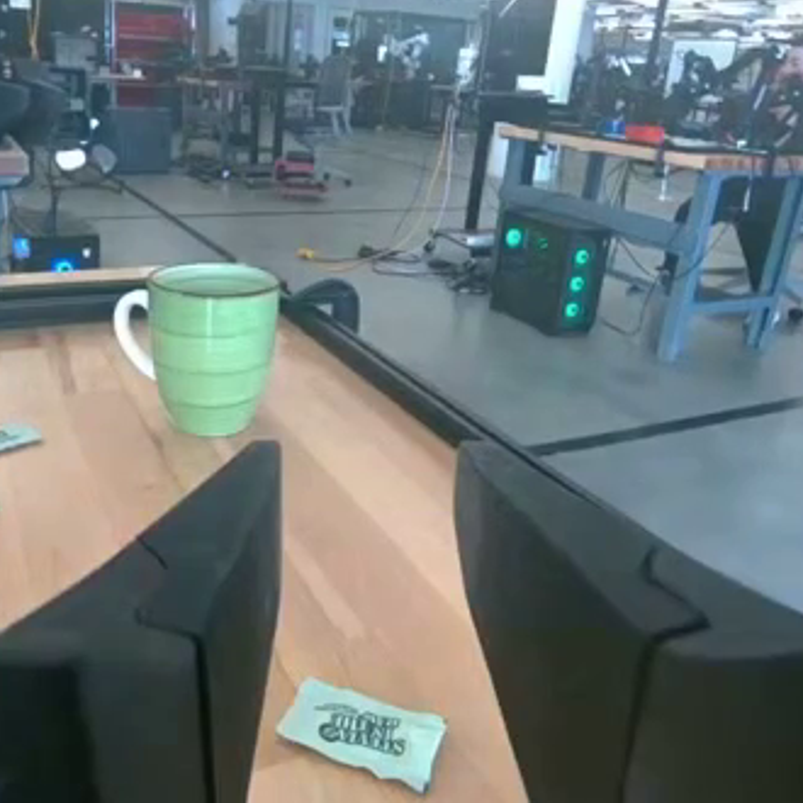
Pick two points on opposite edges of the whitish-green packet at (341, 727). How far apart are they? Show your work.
Real span ≈ 5.8 cm
Edge pixels: (290, 711), (434, 756)
Apparent span = √((434 - 290)² + (756 - 711)²) = 151 px
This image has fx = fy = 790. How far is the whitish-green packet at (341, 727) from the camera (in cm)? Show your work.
Depth = focal length × real span / apparent span = 790 × 5.8 / 151 = 30.3 cm
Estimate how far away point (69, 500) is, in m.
0.454
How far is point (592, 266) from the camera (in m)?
3.448
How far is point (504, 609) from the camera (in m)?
0.087
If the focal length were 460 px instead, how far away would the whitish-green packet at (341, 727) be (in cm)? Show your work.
Depth = focal length × real span / apparent span = 460 × 5.8 / 151 = 17.7 cm
